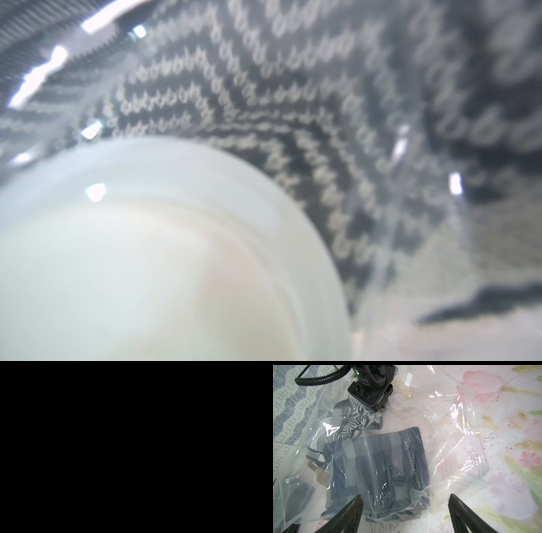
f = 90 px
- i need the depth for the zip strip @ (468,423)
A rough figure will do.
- 9in
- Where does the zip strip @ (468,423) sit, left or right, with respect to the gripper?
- Right
